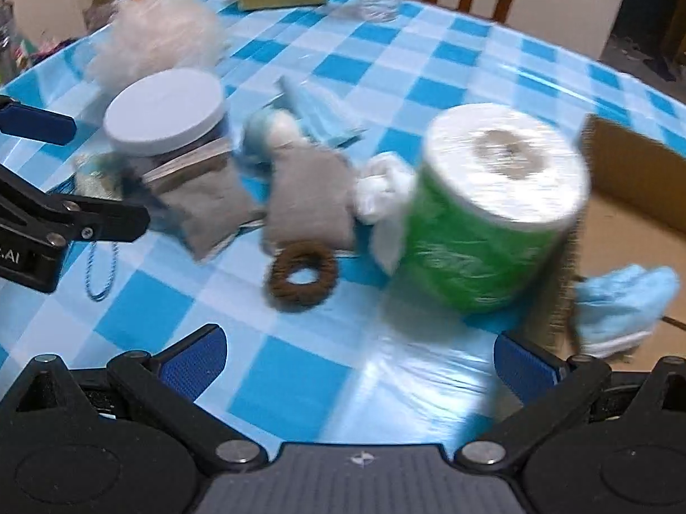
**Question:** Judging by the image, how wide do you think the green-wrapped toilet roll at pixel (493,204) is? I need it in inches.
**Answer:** 3.4

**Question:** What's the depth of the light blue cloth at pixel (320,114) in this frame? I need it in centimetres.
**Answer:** 34.3

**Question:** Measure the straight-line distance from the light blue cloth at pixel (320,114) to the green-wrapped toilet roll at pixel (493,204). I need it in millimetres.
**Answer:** 198

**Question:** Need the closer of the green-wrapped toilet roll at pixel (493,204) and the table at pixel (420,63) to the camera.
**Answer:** green-wrapped toilet roll

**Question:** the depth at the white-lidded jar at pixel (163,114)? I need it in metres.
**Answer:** 0.264

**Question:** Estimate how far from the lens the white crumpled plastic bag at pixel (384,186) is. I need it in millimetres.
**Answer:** 295

